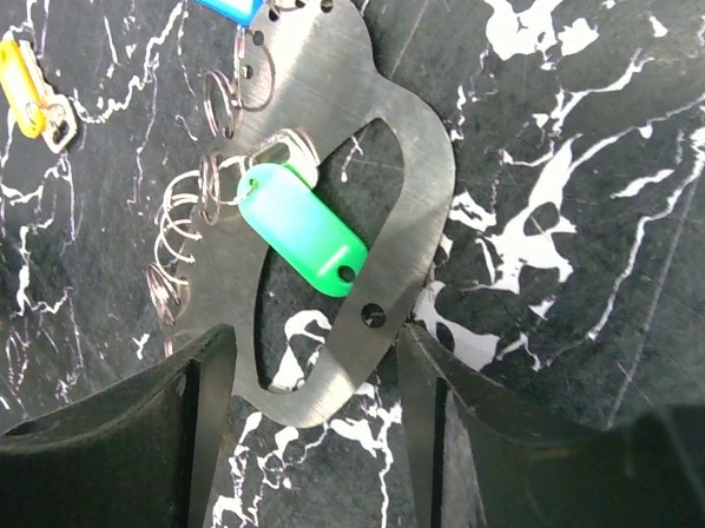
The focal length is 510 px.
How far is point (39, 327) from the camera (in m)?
0.281
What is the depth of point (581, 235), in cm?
12.1
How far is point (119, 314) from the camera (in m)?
0.235
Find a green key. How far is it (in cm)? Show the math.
Pixel: (285, 213)
Endpoints: (246, 173), (353, 279)
Size in pixels = √((353 − 246)² + (279 − 173)²) = 151 px
Real size ≈ 4.6 cm
Depth = focal length × real size / size in pixels = 510 × 4.6 / 151 = 15.5 cm
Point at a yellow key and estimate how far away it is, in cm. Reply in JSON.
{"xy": [14, 76], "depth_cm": 23.5}
